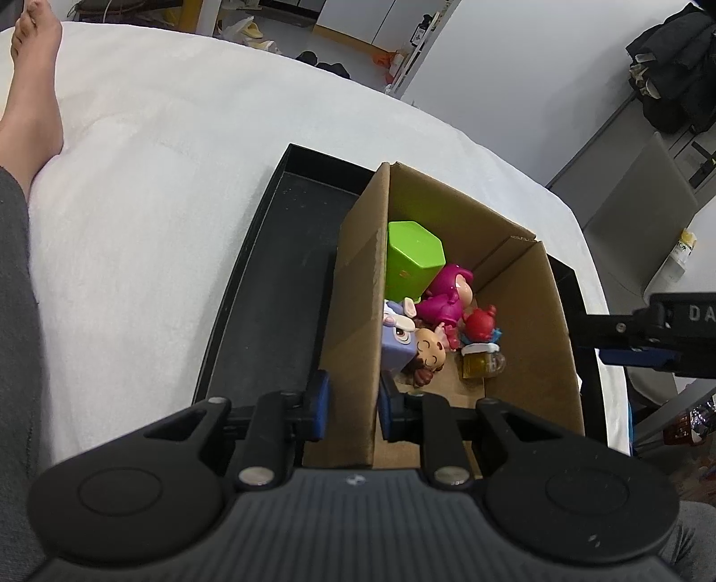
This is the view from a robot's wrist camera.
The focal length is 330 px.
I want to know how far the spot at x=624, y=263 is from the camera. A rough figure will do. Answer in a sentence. That's 735 millimeters.
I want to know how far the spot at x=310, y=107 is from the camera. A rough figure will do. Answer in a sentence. That's 430 millimeters.
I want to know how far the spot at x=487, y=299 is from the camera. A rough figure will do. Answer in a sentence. That's 294 millimeters.
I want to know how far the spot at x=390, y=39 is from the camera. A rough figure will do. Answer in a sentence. That's 1950 millimeters.
